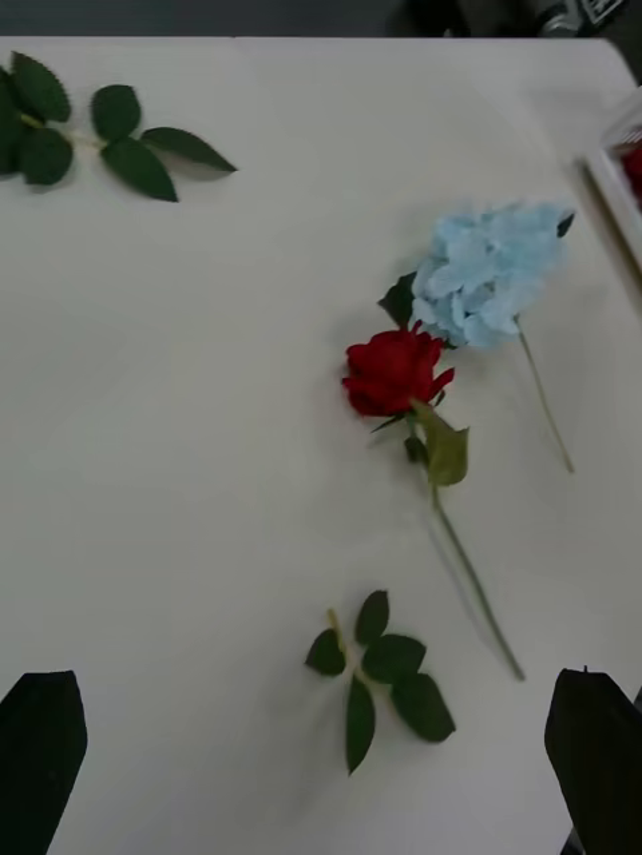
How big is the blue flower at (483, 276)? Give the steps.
Real size: about 13.0 cm
Edge pixels: (455, 345), (514, 204)
Apparent size = sqrt((514 - 455)^2 + (345 - 204)^2) = 153 px
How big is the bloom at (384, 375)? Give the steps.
Real size: about 7.6 cm
Edge pixels: (348, 390), (440, 353)
Apparent size = sqrt((440 - 348)^2 + (390 - 353)^2) = 99 px
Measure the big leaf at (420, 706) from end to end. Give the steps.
Real size: about 5.2 cm
Edge pixels: (405, 675), (438, 741)
Apparent size = sqrt((438 - 405)^2 + (741 - 675)^2) = 74 px
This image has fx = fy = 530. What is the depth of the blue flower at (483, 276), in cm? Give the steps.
Distance from the camera = focal length * real size / apparent size = 530 * 13.0 / 153 = 45.0 cm
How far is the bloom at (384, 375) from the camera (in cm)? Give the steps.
Distance from the camera = focal length * real size / apparent size = 530 * 7.6 / 99 = 40.7 cm
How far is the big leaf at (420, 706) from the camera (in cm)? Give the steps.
Distance from the camera = focal length * real size / apparent size = 530 * 5.2 / 74 = 37.2 cm
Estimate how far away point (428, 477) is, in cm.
41.2
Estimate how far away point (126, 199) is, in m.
0.36
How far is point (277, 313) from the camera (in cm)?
40.5
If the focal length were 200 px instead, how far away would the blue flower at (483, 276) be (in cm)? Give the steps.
Distance from the camera = focal length * real size / apparent size = 200 * 13.0 / 153 = 17.0 cm
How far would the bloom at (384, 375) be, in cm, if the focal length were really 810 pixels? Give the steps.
Distance from the camera = focal length * real size / apparent size = 810 * 7.6 / 99 = 62.2 cm
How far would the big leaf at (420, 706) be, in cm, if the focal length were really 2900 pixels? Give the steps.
Distance from the camera = focal length * real size / apparent size = 2900 * 5.2 / 74 = 203.8 cm
